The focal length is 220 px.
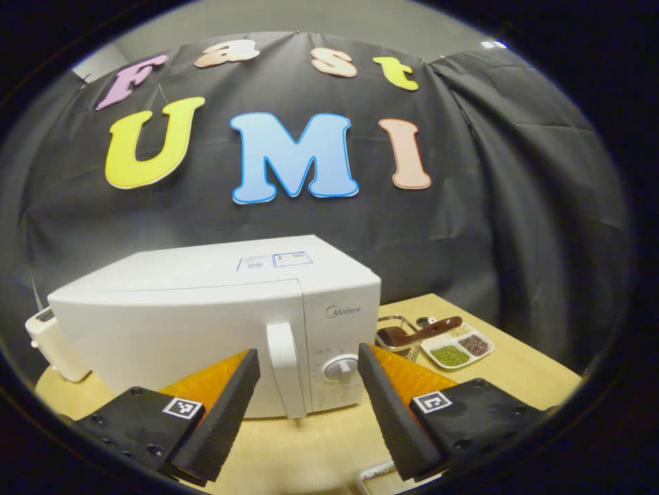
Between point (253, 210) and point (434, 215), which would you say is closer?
point (253, 210)

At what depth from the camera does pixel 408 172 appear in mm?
689

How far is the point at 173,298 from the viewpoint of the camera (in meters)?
0.158

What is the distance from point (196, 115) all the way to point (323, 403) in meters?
0.841

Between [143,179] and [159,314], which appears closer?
[159,314]

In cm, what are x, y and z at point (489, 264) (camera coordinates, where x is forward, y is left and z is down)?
(75.2, -68.9, 7.5)

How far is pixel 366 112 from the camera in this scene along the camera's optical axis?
63.4 centimetres

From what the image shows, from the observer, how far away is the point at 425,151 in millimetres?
705

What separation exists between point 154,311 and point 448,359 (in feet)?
1.612

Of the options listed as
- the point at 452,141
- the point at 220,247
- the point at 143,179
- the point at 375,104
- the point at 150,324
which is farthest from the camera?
the point at 452,141

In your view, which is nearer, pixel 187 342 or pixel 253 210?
pixel 187 342

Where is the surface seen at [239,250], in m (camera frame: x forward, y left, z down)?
(0.339, 0.147, 0.005)

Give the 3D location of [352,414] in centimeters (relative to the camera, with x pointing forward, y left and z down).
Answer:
(25.5, -4.9, 30.5)

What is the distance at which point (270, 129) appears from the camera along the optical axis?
0.540m

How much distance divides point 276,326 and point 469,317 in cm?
55.6

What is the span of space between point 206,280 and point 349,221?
496 millimetres

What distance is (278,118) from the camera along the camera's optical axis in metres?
0.546

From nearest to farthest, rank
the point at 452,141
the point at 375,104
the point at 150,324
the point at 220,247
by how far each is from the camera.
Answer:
the point at 150,324 → the point at 220,247 → the point at 375,104 → the point at 452,141

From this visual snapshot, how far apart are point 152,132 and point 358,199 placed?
2.302 ft

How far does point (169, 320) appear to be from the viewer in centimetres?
15.4

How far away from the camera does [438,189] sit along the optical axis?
2.377ft

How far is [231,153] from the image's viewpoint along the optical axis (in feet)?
1.690

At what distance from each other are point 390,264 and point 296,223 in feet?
1.093
